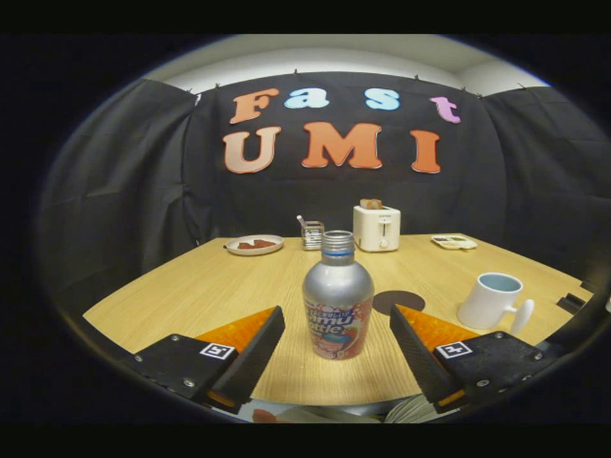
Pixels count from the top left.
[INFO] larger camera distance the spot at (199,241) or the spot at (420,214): the spot at (199,241)
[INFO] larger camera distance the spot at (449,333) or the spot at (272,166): the spot at (272,166)
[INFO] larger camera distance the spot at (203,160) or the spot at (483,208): the spot at (203,160)
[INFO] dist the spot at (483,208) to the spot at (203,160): 1.473 m
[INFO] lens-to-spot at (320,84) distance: 0.801 m
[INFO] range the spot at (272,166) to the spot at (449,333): 0.991 m
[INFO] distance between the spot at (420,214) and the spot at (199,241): 1.143 m
